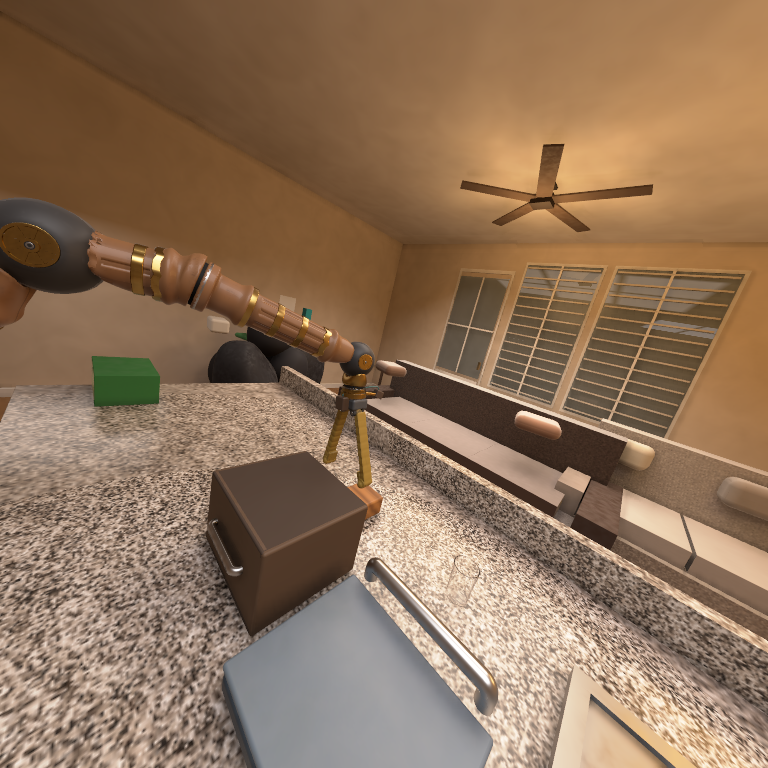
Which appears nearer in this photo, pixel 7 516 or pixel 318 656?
pixel 318 656

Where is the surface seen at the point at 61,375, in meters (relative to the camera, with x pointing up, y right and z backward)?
(0.087, -3.306, -2.838)

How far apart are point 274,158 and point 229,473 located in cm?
403.6

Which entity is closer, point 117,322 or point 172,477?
point 172,477

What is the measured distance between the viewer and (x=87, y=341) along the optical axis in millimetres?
2892

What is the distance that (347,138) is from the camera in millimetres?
2570

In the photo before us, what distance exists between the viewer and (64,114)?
2.37 m

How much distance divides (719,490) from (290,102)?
4596 mm

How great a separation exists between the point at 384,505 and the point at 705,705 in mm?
777

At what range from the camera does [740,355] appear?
107.65 inches

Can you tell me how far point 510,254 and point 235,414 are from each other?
4409 mm

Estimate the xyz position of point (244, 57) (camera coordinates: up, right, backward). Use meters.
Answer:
(2.282, -0.975, -1.935)

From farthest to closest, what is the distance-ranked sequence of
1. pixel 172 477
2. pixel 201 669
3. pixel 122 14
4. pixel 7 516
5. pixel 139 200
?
1. pixel 139 200
2. pixel 122 14
3. pixel 172 477
4. pixel 7 516
5. pixel 201 669

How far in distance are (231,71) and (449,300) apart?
3721 mm

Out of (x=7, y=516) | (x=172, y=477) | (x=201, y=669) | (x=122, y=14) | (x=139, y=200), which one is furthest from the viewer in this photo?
(x=139, y=200)

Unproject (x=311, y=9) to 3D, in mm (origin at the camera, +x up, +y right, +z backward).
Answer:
(2044, -396, -1511)

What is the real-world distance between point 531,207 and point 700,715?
3345 mm

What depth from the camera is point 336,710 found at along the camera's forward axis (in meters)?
0.39

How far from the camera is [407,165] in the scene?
109.23 inches

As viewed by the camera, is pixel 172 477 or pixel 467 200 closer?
pixel 172 477

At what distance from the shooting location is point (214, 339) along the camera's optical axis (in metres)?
3.72

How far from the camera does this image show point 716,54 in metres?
1.28

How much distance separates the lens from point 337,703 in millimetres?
395
